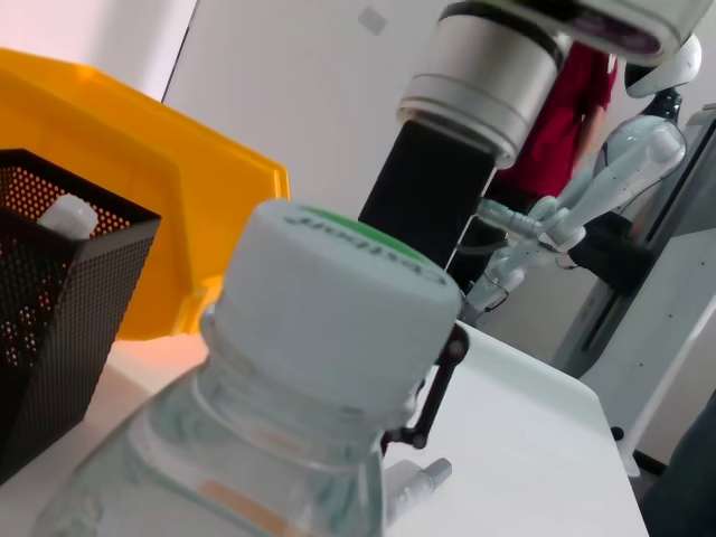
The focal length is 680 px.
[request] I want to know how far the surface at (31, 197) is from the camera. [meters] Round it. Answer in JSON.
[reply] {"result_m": 0.31}
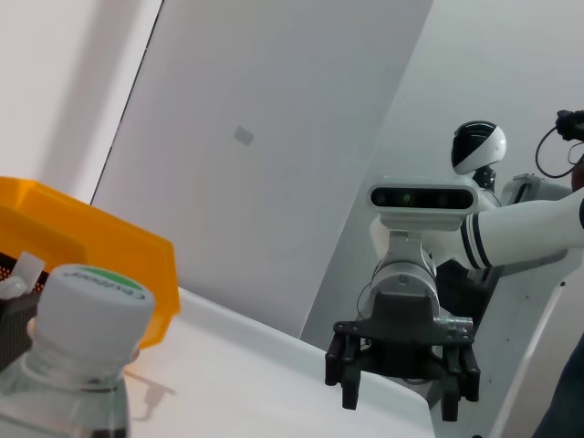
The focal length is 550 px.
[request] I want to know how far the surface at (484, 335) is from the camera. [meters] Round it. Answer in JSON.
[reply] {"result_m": 1.96}
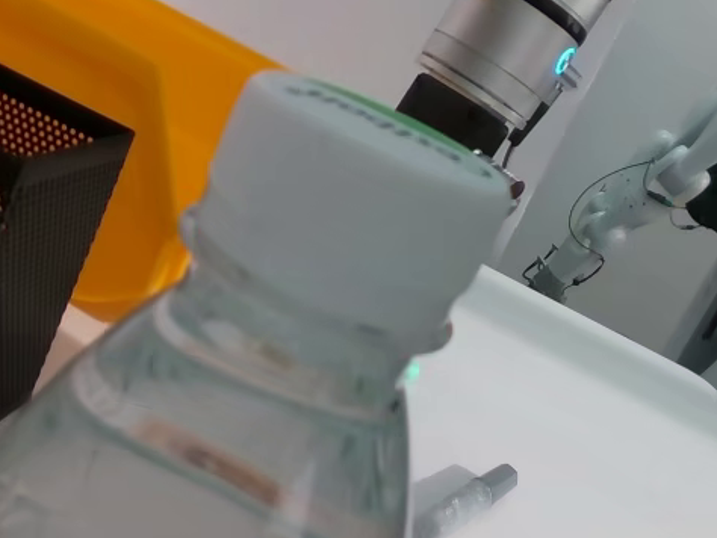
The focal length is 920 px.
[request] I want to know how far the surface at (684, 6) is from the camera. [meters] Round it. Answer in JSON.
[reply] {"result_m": 2.28}
